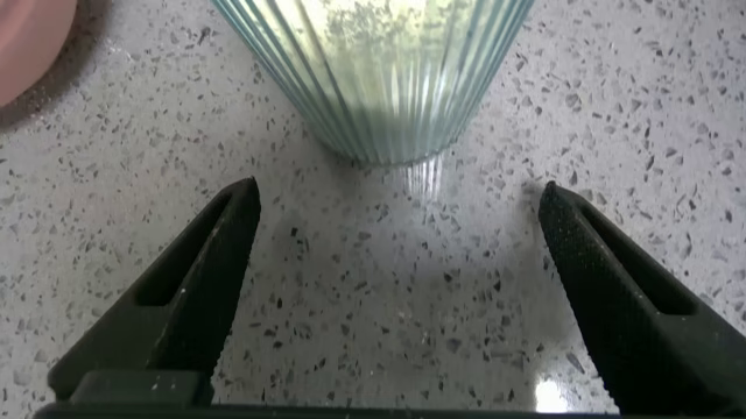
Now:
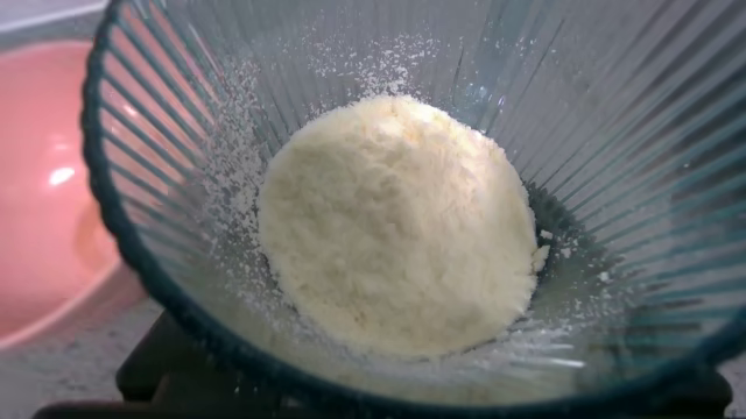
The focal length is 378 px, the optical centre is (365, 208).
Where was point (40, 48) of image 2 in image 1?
out of view
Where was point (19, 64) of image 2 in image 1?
out of view
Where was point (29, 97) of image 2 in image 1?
out of view
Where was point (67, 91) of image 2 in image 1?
out of view
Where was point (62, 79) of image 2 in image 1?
out of view
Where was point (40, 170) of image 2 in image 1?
out of view
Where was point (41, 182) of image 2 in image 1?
out of view
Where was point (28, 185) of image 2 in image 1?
out of view
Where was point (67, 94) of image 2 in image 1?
out of view
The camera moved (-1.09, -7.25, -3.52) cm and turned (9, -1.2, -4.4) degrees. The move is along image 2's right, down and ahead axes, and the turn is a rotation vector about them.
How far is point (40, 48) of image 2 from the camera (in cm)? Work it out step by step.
Match in image 1: out of view, so can't triangulate
Depth ≈ 18.4 cm
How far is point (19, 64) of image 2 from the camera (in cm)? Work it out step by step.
Match in image 1: out of view, so can't triangulate
Depth ≈ 18.5 cm
